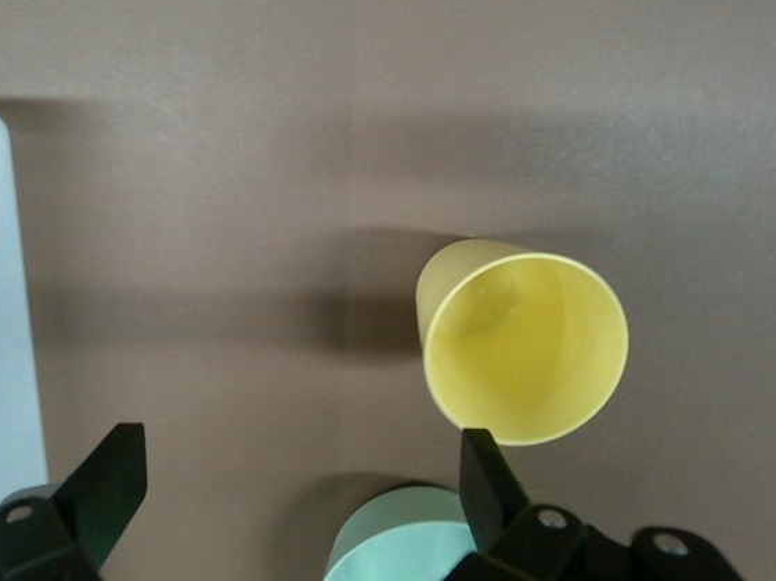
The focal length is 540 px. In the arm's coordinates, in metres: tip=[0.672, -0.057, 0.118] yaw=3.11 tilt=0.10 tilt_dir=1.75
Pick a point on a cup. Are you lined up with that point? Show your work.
Cup: at (522, 328)
Where the gripper would land: (313, 334)
Error right in the image ≈ 0.104 m
Error up in the image ≈ 0.004 m
Image right, in the arm's axes = (cos(yaw), sin(yaw)) = (cos(3.11), sin(3.11)) = (-1.000, 0.032)
Image up, in the arm's axes = (-sin(yaw), cos(yaw)) = (-0.032, -1.000)
Move = error right × image right + error up × image up = 0.104 × (-1.000, 0.032) + 0.004 × (-0.032, -1.000) = (-0.104, -0.001) m
New position = tip + move = (0.672, -0.057) + (-0.104, -0.001) = (0.568, -0.058) m
Distance to move = √((-0.104)² + (-0.001)²) = 0.104 m
Lined up (within 0.02 m)? 0.104 ≥ 0.02, so no
